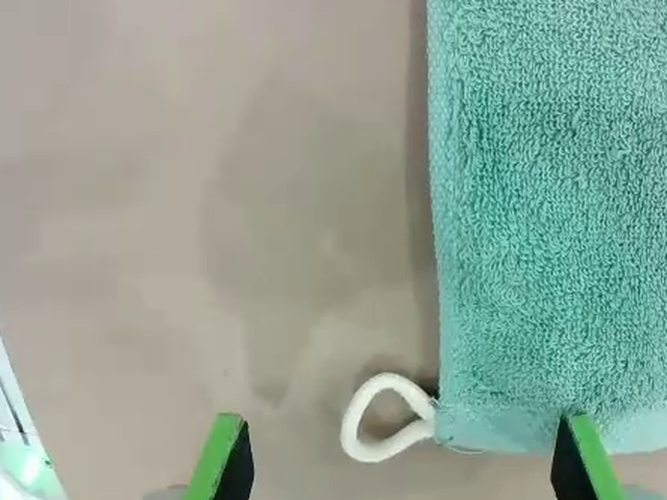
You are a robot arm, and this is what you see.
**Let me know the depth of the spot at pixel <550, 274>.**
13.2 cm

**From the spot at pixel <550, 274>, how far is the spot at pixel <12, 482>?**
43.5 cm

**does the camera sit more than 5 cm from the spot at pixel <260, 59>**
yes

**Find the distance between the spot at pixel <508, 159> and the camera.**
12.4 cm

